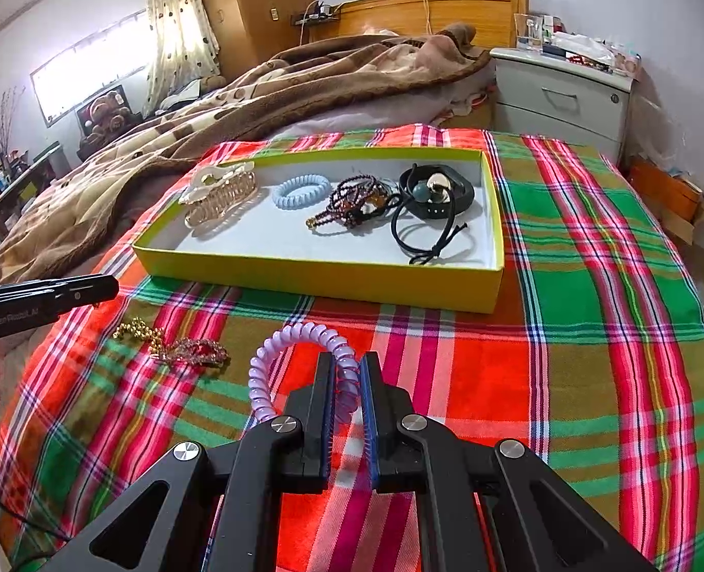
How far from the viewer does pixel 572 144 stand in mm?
304

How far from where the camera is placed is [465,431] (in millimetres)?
125

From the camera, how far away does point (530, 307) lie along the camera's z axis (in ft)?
0.535

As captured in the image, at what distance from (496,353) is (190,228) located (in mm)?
285

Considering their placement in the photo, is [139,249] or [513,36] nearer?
[139,249]

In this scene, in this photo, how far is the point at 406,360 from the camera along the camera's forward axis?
0.510 feet

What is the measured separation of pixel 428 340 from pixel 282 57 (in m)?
1.509

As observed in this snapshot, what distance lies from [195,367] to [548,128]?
920 millimetres

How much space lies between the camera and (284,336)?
135 millimetres

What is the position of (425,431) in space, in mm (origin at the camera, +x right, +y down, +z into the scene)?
(19, 37, 73)

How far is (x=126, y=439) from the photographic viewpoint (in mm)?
137

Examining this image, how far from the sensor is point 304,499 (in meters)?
0.113

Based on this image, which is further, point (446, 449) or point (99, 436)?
point (99, 436)

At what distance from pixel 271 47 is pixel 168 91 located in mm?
975

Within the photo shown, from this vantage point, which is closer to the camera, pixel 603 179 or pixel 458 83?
pixel 603 179

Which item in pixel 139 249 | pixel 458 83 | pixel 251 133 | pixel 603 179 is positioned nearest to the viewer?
pixel 139 249

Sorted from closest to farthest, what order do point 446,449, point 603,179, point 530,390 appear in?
point 446,449
point 530,390
point 603,179

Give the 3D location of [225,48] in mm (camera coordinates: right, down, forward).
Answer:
(-944, -1782, 1735)

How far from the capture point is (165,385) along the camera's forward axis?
0.539 ft

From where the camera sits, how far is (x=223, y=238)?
25.7cm

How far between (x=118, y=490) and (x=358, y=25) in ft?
6.475

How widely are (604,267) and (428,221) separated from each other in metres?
0.138

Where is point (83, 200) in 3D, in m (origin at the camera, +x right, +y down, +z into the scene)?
(-0.694, -0.221, 0.576)
